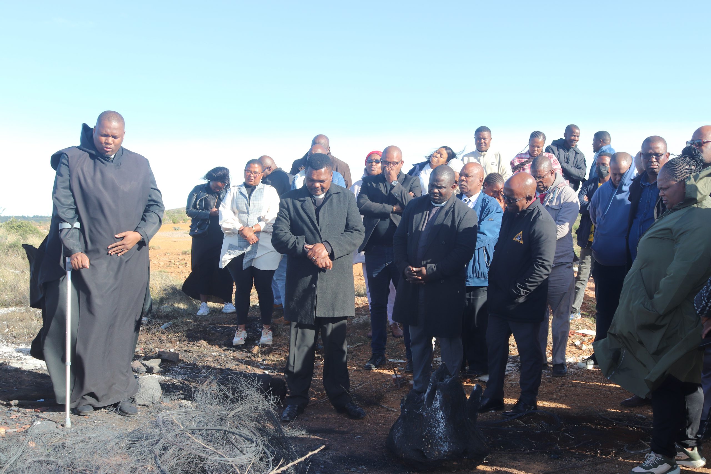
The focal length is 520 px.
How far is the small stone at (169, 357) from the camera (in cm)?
630.1
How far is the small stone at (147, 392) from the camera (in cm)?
494.1
